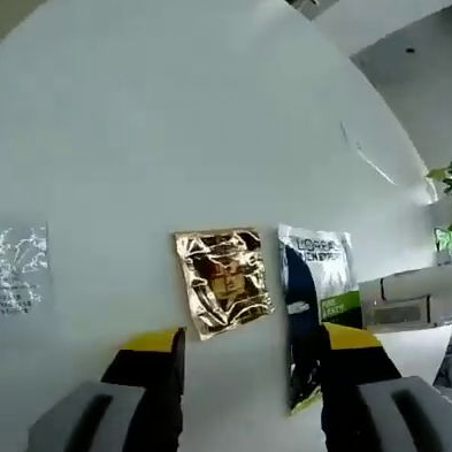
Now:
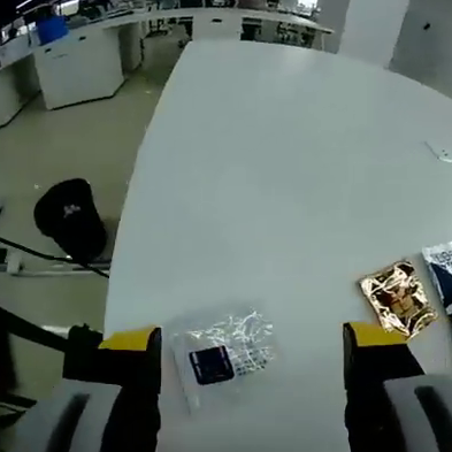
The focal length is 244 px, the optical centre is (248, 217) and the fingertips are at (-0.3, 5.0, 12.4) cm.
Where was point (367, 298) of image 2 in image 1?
[180, 259]
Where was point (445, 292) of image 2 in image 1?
[293, 286]
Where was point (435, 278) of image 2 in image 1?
[285, 266]
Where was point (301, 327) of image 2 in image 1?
[82, 271]
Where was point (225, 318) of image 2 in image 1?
out of view
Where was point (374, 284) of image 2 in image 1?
[197, 245]
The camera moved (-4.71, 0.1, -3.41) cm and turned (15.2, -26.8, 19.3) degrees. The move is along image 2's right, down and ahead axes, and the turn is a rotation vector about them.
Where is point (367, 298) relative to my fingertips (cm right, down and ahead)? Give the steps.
Same point in image 1: (180, 259)
Lens distortion: too large to triangulate
Depth ≈ 15.3 cm
Right of the camera ≈ 8.5 cm
Down from the camera ≈ 5.8 cm
From the fingertips = (right, down, depth) − fingertips = (8.5, 5.8, 15.3) − (-0.3, 5.0, 12.4) = (8.8, 0.8, 2.9) cm
Would the fingertips close on that exact spot? no
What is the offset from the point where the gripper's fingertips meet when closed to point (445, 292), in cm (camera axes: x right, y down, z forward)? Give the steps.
Same point in image 1: (293, 286)
Lens distortion: too large to triangulate
Depth ≈ 15.4 cm
Right of the camera ≈ 17.2 cm
Down from the camera ≈ 6.6 cm
From the fingertips = (right, down, depth) − fingertips = (17.2, 6.6, 15.4) − (-0.3, 5.0, 12.4) = (17.5, 1.6, 3.0) cm
Would the fingertips close on that exact spot? no
